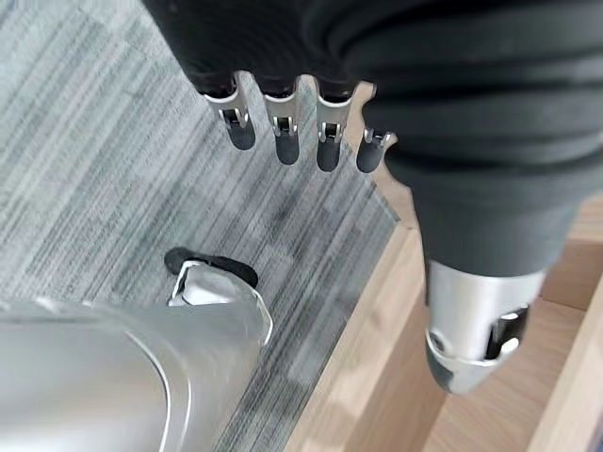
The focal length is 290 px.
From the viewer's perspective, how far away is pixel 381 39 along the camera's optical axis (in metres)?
0.051

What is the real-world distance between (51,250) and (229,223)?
299mm

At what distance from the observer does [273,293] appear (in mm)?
656

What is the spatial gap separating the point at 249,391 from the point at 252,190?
1.452 ft

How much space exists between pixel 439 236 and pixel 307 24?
0.174 ft

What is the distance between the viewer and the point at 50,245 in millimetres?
500

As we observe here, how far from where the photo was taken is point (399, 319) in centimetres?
72.8

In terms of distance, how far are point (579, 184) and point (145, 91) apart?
64.5 cm

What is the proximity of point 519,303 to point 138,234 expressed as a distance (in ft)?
1.970

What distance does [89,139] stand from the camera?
50.7 centimetres

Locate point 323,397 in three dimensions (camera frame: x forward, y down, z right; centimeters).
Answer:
(66.9, 35.3, 3.5)

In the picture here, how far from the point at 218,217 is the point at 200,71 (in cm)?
53.4

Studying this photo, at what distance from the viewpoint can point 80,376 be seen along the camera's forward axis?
0.114 m

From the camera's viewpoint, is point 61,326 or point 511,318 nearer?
point 511,318

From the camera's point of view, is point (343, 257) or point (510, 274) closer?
point (510, 274)

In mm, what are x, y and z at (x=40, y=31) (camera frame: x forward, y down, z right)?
(469, -345, -436)

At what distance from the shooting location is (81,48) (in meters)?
0.492

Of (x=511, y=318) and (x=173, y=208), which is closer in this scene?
(x=511, y=318)

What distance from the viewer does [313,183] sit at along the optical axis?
668 mm

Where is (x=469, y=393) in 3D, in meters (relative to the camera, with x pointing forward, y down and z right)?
(0.710, 0.362, 0.389)

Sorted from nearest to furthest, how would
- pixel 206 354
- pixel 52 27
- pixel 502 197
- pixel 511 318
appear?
pixel 502 197
pixel 511 318
pixel 206 354
pixel 52 27

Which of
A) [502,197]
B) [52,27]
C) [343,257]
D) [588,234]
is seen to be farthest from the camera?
[343,257]

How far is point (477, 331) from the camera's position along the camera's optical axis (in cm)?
7.9
